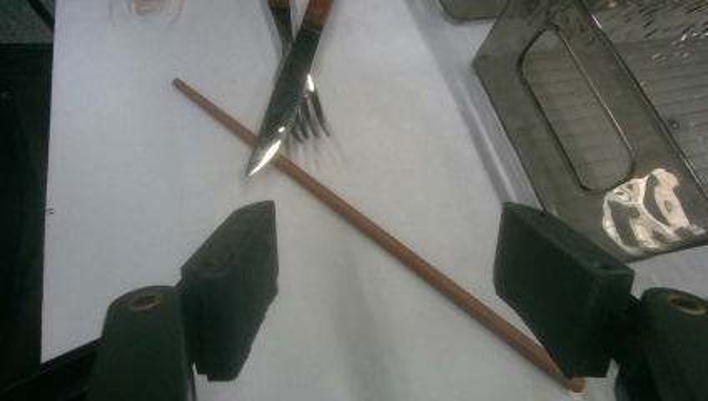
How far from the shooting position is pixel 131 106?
7.30 inches

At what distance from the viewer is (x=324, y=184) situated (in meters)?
0.188

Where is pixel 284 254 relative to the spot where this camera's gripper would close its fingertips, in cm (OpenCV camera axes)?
(-4.1, 1.9, 5.8)

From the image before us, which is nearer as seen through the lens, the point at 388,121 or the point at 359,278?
the point at 359,278

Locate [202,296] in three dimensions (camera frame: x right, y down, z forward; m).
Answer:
(-0.027, 0.017, 0.066)

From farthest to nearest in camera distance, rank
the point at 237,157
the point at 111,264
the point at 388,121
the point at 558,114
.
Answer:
1. the point at 558,114
2. the point at 388,121
3. the point at 237,157
4. the point at 111,264

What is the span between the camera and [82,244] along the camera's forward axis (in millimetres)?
157

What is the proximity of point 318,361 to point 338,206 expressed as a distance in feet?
0.236

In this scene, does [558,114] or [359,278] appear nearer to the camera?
[359,278]

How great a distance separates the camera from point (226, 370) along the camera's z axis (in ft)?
0.229

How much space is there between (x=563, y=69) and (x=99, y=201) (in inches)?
11.39

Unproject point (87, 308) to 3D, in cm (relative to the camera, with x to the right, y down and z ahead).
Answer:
(-10.9, 4.4, 14.8)

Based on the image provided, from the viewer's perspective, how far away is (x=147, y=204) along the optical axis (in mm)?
168

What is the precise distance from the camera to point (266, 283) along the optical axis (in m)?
0.089

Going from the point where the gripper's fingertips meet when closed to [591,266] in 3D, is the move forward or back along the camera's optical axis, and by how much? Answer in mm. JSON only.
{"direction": "back", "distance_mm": 45}

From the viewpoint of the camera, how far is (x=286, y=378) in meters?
0.151

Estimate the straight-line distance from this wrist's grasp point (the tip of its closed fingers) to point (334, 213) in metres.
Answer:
0.073

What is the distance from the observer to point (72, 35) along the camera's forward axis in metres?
0.195

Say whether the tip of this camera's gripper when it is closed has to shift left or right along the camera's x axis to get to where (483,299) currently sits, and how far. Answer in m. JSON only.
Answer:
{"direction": "right", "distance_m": 0.055}

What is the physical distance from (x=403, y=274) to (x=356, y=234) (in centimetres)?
3.0

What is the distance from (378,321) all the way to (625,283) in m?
0.115

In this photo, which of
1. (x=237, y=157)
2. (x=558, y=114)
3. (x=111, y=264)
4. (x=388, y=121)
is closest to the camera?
(x=111, y=264)

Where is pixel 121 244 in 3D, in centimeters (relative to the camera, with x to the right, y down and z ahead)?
(-10.3, 2.0, 15.9)

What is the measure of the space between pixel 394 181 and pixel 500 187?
0.203ft

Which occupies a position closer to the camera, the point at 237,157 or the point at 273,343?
the point at 273,343

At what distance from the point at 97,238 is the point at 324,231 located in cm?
10.1

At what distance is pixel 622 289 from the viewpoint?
66 mm
